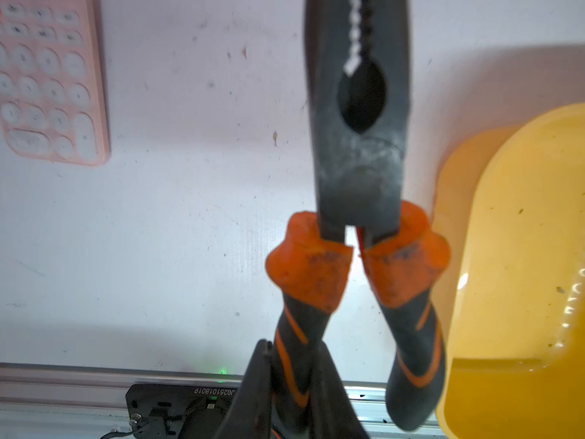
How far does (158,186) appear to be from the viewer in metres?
0.217

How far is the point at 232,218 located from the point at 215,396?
18.9cm

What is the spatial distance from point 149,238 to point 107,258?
1.97 inches

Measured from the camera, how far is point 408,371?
0.285 ft

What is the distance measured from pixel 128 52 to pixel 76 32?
3.3cm

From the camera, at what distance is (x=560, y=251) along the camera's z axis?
0.719 feet

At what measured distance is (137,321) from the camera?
0.843 feet

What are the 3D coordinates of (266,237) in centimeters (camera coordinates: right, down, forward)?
(-2.5, 1.6, 22.8)

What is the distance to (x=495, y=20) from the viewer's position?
0.177 m

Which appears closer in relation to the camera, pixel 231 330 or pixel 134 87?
pixel 134 87

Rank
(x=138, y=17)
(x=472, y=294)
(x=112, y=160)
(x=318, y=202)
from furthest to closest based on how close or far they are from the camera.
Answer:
(x=472, y=294) → (x=112, y=160) → (x=138, y=17) → (x=318, y=202)

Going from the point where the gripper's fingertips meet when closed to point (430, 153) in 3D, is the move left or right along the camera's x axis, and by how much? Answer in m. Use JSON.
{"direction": "right", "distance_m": 0.114}

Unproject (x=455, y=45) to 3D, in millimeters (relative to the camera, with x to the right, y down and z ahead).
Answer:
(120, -120, 182)

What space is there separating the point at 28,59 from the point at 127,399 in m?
0.312

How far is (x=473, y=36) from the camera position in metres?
0.180

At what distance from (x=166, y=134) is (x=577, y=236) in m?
0.359

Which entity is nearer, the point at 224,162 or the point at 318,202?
the point at 318,202

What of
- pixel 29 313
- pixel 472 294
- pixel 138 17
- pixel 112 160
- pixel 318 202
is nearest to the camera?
pixel 318 202

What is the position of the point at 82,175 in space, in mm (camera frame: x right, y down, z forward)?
(-190, -37, 217)

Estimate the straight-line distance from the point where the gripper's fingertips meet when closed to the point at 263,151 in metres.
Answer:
0.153

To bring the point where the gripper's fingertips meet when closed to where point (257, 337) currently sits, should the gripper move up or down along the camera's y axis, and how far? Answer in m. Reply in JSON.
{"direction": "down", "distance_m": 0.066}

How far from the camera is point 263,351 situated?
8.5 cm

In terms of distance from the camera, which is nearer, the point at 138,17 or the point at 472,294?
the point at 138,17

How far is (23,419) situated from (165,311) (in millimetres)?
247

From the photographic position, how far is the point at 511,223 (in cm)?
21.5

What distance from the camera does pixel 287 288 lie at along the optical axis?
0.232ft

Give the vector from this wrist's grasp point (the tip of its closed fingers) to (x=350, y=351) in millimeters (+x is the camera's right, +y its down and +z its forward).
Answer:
(62, 79, 162)
